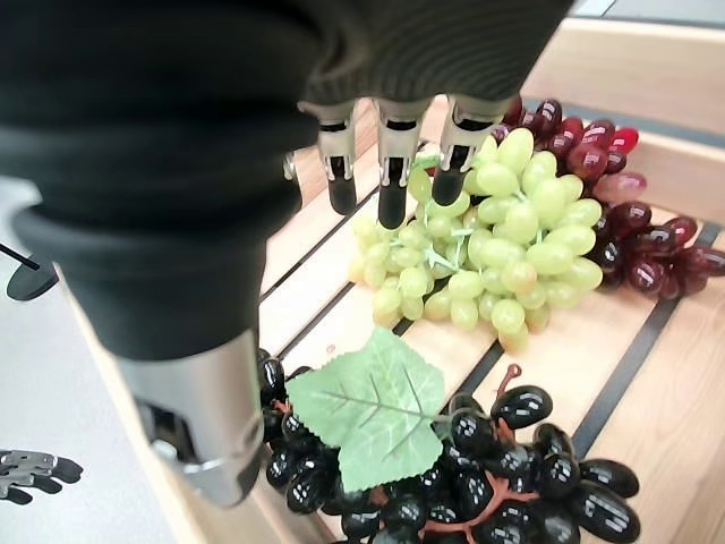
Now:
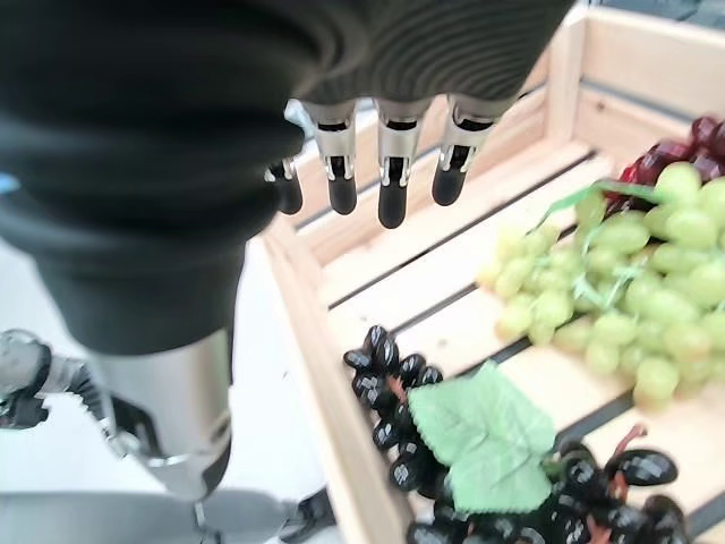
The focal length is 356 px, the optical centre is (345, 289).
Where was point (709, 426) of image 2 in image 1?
[567, 347]
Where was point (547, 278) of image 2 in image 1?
[403, 255]
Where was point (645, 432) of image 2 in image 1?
[518, 371]
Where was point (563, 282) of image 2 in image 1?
[416, 255]
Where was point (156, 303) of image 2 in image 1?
on the gripper
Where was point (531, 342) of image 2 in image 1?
[409, 322]
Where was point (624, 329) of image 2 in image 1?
[472, 282]
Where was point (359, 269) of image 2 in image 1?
hidden
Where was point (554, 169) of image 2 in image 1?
hidden
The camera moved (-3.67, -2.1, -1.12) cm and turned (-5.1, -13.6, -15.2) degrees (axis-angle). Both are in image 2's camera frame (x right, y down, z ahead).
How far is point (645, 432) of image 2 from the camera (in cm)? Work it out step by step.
Match in image 1: (518, 371)
Lens distortion: small
With the camera's turn undone = (518, 371) rotated by (5.1, 13.6, 15.2) degrees = (602, 408)
Parallax in x = 602 - 645 = -43 px
Pixels from centre = 602 - 345 = 257 px
Depth = (focal length * move right - pixels from centre * move ahead) / parallax = (356 * (-3.67) - 257 * (-1.12)) / (-43) = (-1306.52 - (-287.84)) / (-43) = -1018.68 / (-43) = 23.7 cm
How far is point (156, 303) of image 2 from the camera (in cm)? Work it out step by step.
Match in image 1: it moves with the camera, so can't triangulate
Depth by eye: about 7.2 cm
